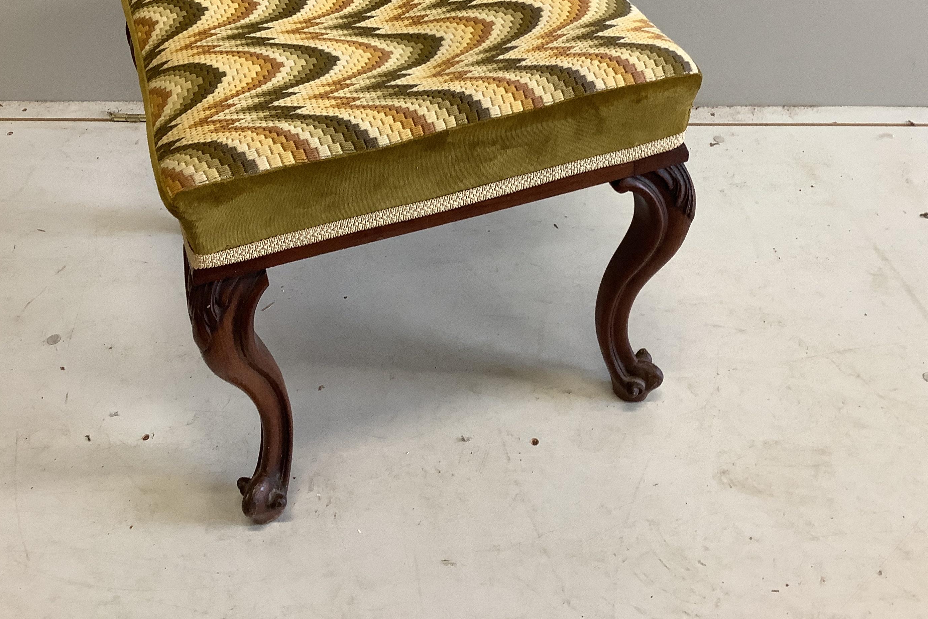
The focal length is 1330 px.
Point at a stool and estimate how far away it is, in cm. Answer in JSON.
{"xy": [391, 99], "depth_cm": 119.7}
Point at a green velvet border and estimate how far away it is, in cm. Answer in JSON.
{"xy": [414, 160], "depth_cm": 119.5}
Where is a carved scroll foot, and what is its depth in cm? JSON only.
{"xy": [249, 376], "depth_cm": 128.3}
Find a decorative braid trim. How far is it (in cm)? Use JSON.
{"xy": [424, 208], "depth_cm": 124.0}
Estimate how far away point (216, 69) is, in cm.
124.4
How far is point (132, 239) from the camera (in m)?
1.717
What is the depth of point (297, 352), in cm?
155.3
